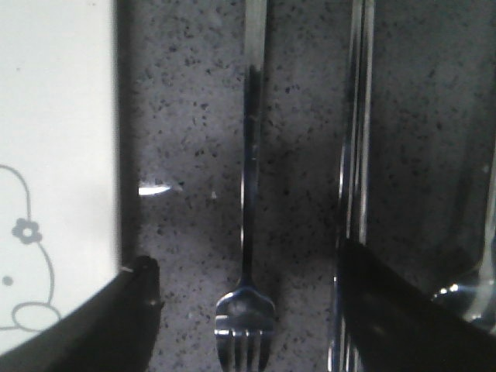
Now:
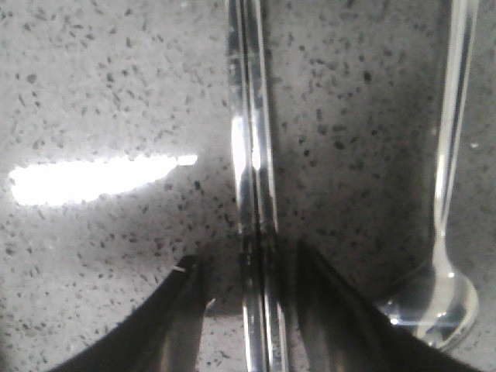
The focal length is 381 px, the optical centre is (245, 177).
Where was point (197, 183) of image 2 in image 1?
[307, 192]
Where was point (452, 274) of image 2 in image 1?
[492, 282]
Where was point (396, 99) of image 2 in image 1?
[458, 143]
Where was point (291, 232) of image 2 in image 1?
[372, 236]
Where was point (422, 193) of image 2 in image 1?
[473, 214]
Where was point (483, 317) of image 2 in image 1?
out of view
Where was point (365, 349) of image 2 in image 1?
on the gripper
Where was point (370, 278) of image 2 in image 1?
[429, 279]
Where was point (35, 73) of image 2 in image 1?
[205, 102]
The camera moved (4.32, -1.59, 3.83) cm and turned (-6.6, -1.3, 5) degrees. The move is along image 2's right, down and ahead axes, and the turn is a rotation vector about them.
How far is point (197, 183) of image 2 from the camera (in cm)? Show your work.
Match in image 1: (307, 192)
Lens distortion: small
Corrected for the turn = (307, 192) rotated by (6.6, 1.3, -5) degrees = (315, 142)
Parallax in x = 315 − 197 = 118 px
Pixels from centre = 315 − 245 = 70 px
Depth = (focal length × move right − pixels from centre × move ahead) / parallax = (381 × 4.32 − 70 × 3.83) / 118 = (1645.92 − 268.1) / 118 = 1377.82 / 118 = 11.7 cm
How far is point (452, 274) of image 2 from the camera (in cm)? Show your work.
Match in image 1: (492, 282)
Lens distortion: small
Corrected for the turn = (492, 282) rotated by (6.6, 1.3, -5) degrees = (505, 215)
Parallax in y = 215 − 274 = -59 px
Pixels from centre = 215 − 177 = 38 px
Depth = (focal length × move down − pixels from centre × move ahead) / parallax = (381 × (-1.59) − 38 × 3.83) / (-59) = (-605.79 − 145.54) / (-59) = -751.33 / (-59) = 12.7 cm
